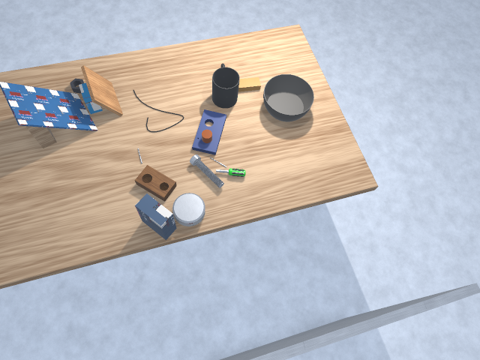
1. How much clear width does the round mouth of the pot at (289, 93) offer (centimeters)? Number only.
15.0
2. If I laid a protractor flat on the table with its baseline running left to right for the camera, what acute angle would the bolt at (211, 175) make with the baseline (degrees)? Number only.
45
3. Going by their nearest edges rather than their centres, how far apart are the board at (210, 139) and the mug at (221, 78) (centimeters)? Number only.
3.0
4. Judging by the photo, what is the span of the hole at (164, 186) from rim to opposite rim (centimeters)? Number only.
2.5
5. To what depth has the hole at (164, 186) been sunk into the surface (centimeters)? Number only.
2.3
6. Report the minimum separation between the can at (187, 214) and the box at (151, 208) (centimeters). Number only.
1.4
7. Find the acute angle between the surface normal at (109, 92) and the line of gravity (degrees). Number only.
60
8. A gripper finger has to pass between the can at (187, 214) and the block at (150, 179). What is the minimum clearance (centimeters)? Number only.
3.0
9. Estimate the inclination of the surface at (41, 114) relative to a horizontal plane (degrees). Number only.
43
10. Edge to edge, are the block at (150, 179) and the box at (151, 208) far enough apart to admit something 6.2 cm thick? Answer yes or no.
no
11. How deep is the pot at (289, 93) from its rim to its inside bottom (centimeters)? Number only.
5.9
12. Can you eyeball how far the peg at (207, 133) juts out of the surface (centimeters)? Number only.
2.6
